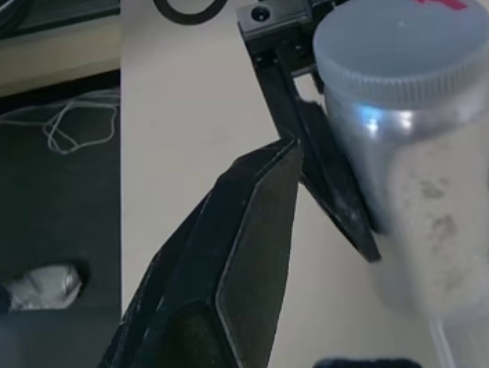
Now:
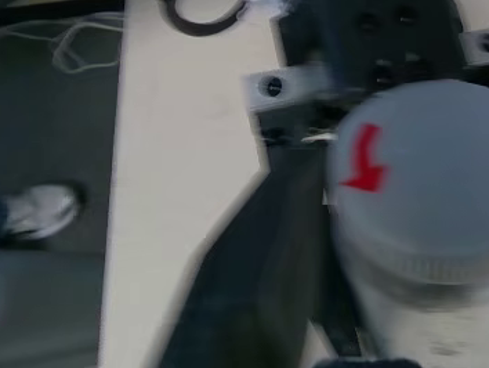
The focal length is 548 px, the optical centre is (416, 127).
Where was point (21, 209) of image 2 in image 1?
[24, 293]
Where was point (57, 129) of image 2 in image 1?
[55, 210]
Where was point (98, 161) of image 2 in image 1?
[98, 236]
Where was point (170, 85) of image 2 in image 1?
[163, 118]
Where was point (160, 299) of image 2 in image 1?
hidden
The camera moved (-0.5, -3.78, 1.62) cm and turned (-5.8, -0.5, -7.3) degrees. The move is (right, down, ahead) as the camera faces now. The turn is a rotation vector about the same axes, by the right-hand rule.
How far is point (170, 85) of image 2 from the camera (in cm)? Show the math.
In image 1: (163, 118)
Lens distortion: small
Corrected for the turn = (163, 118) rotated by (5.8, 0.5, 7.3) degrees = (173, 30)
Parallax in y = 30 - 85 = -55 px
Pixels from centre = 30 - 127 = -97 px
Depth = (focal length · move down - pixels from centre · move ahead) / parallax = (548 · (-3.78) - (-97) · 1.62) / (-55) = (-2071.44 - (-157.14)) / (-55) = -1914.3 / (-55) = 34.8 cm
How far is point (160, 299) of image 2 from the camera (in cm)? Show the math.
In image 1: hidden, so can't triangulate
Depth by eye ≈ 28.2 cm
